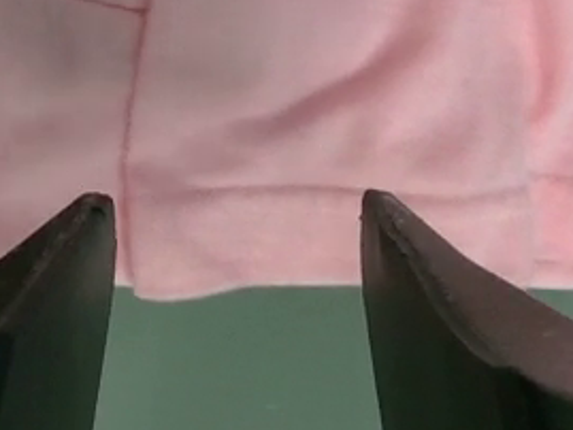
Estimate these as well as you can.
### How far does pixel column 437, row 279 lie from the point of view of this shot in m? Just the number.
0.104

### How far does pixel column 190, row 182 lie from the point of view of this shot in m? Just the number.
0.178

### How far does pixel column 94, row 203 lie from the point of view of this shot in m? Just the number.
0.136

### How far does pixel column 182, row 397 lie from the point of view of this shot in m? Just the number.
0.216

